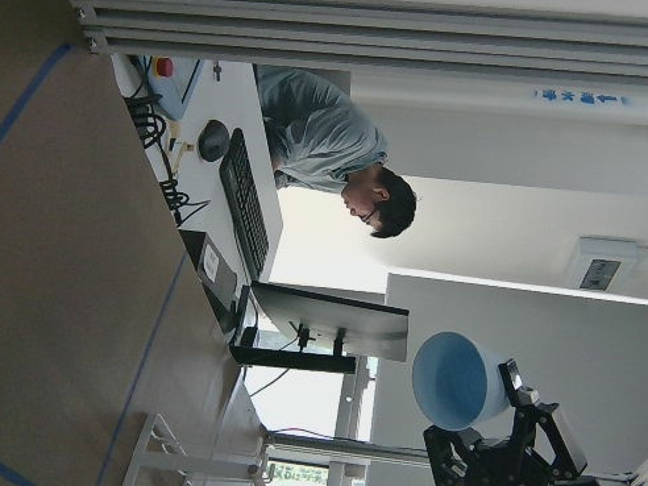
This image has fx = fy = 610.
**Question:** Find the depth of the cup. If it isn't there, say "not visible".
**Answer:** 58.8 cm

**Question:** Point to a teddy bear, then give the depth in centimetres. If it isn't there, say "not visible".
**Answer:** not visible

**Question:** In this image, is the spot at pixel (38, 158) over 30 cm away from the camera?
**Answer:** yes

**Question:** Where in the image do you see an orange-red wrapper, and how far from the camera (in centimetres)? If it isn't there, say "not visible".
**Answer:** not visible

